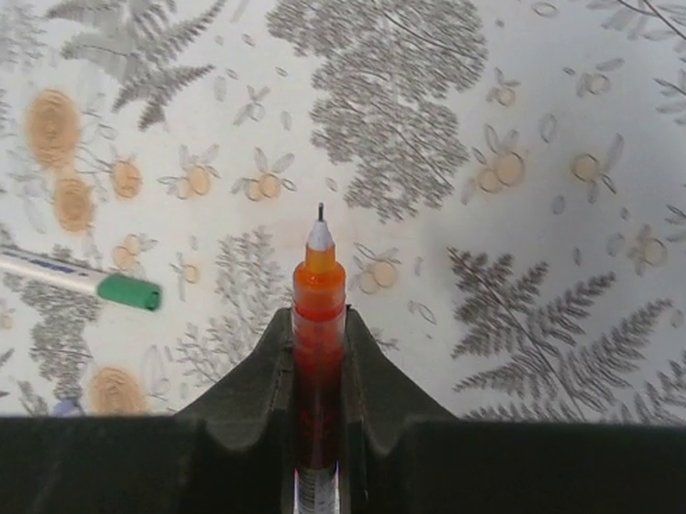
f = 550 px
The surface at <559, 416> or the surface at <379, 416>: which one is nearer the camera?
The surface at <379, 416>.
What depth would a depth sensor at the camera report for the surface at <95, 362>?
Roughly 11.1 inches.
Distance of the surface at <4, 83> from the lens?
Roughly 11.3 inches.
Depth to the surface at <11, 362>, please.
Roughly 12.2 inches.
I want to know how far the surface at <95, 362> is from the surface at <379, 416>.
Roughly 9.7 inches.
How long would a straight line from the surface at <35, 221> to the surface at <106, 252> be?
Roughly 2.1 inches.
